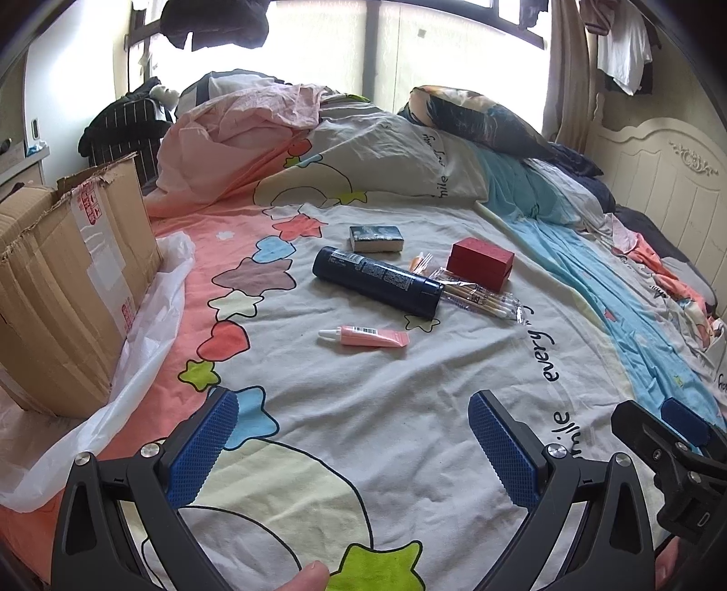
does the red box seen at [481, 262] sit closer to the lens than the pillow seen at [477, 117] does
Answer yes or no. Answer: yes
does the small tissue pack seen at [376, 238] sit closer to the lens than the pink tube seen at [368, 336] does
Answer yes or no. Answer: no
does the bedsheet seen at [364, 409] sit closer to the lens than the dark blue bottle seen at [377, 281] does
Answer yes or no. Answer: yes
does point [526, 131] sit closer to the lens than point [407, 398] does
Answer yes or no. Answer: no
